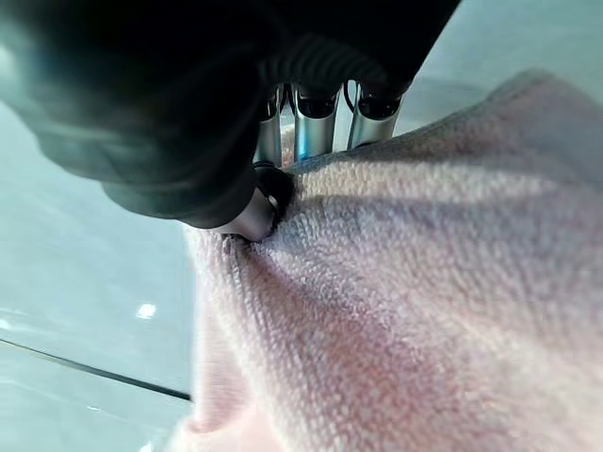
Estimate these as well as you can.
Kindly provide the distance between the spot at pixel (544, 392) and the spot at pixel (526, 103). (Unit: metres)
0.136 m
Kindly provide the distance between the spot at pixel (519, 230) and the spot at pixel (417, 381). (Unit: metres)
0.069 m
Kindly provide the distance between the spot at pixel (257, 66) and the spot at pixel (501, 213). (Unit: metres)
0.107 m
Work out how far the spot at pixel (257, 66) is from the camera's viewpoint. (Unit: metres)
0.063 m
